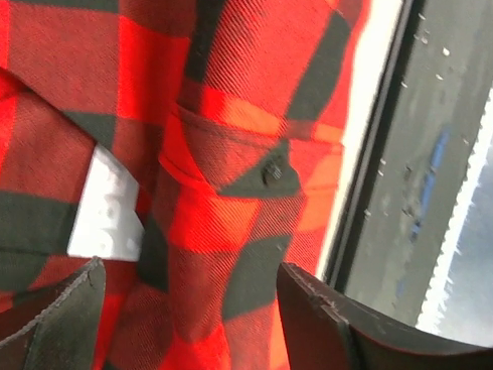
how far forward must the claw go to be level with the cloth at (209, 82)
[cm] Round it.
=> 4 cm
